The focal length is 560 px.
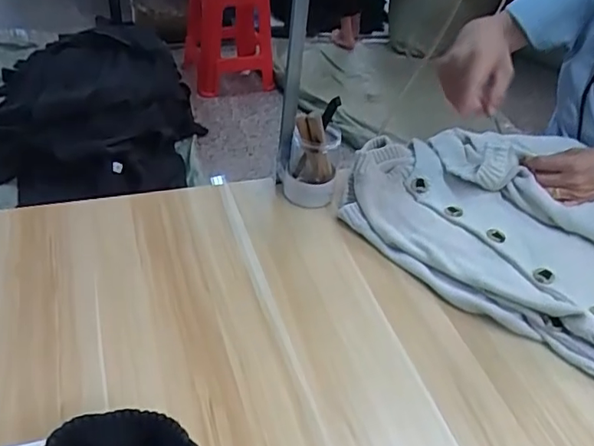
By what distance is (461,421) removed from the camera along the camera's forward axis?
61.6cm

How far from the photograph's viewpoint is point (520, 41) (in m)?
1.007

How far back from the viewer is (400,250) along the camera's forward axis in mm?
812

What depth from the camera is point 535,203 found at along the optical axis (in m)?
0.867

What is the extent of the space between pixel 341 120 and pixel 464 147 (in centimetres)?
145.6

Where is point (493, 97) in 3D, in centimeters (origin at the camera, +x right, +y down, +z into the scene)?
(25.6, -16.3, 73.0)

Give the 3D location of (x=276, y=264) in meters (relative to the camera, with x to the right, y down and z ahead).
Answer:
(-0.032, 0.064, 0.868)

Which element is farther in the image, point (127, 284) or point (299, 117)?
point (299, 117)

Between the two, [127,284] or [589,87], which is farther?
[589,87]

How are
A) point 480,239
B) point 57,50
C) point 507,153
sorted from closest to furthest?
point 480,239 → point 507,153 → point 57,50

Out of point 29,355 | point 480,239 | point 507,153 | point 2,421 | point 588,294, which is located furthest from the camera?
point 507,153

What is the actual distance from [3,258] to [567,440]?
0.725 m

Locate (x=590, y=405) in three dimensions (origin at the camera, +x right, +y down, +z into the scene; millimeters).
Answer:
(353, 219, 671)

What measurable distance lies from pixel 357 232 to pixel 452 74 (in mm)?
263

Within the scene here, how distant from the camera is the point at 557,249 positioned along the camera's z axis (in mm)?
800

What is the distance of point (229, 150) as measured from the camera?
232.4cm

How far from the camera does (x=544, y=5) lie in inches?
38.31

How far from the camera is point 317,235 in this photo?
0.877 m

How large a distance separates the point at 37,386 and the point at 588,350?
65.4 cm

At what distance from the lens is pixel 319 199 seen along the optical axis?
89.4 cm

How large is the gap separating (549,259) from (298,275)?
360 mm

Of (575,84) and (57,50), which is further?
(57,50)

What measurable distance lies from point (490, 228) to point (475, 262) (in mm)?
79
